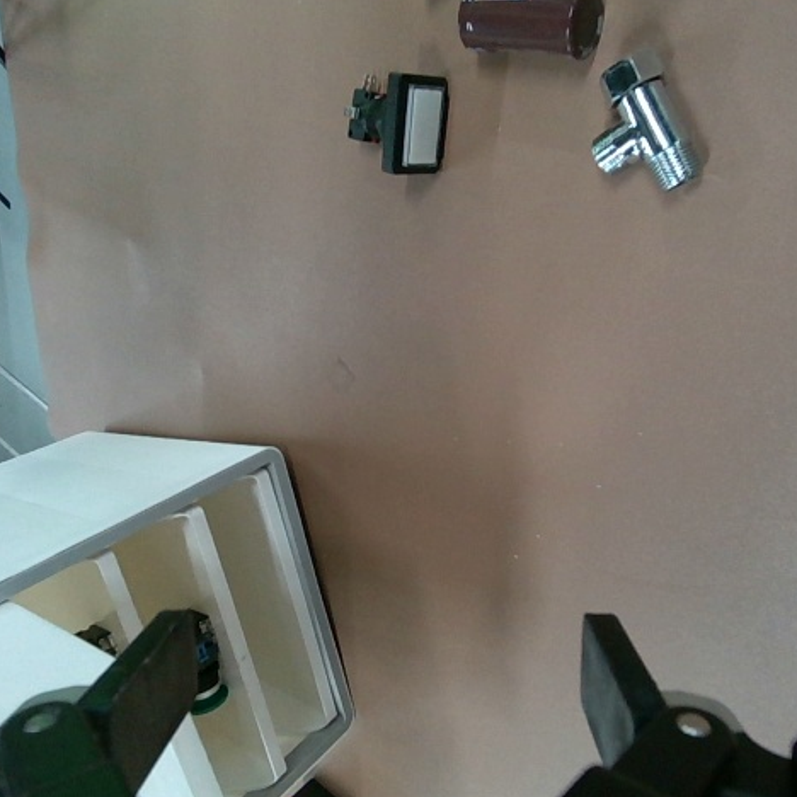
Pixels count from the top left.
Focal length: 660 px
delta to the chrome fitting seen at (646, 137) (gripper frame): 10.4 cm to the right, 16.5 cm up and 13.4 cm forward
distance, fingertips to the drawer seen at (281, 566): 41.6 cm
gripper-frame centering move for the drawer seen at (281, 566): 11.5 cm to the left and 11.2 cm down
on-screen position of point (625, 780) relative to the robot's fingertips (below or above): below
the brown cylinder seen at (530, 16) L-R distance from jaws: 5.5 cm to the right
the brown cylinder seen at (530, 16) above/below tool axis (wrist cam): 22.1 cm up
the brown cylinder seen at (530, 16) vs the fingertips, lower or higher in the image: higher
